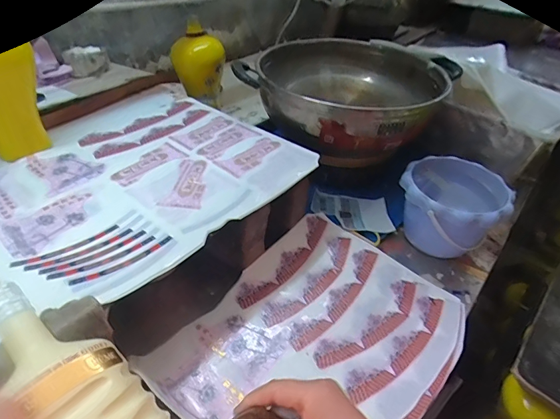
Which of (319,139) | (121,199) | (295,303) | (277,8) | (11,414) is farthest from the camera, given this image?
(277,8)

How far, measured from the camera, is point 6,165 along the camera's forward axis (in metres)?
0.541

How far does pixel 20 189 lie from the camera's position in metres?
0.500

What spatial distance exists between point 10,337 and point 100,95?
52.8cm

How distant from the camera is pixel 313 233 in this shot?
63.8 centimetres

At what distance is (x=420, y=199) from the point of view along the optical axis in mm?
565

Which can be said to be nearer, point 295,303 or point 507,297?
point 295,303

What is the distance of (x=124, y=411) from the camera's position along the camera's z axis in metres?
0.281

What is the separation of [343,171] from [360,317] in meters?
0.276

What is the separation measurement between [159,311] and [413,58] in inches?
25.82

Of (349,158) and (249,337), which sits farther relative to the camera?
(349,158)

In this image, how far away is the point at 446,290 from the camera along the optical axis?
1.903 feet

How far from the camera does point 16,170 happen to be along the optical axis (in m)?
0.533

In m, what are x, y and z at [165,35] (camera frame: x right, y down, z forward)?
(-0.301, -0.457, 1.027)

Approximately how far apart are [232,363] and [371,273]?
9.90 inches

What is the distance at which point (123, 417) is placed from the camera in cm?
27.8

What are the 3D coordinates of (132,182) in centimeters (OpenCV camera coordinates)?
(-19.5, -3.6, 51.9)

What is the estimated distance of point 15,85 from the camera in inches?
20.14

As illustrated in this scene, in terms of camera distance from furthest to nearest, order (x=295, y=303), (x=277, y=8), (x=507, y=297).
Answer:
(x=277, y=8)
(x=507, y=297)
(x=295, y=303)

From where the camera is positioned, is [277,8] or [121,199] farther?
[277,8]

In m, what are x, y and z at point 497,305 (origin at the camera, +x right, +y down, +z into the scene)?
(0.603, 0.266, 1.084)

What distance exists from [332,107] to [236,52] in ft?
2.852

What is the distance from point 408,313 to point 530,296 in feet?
2.383
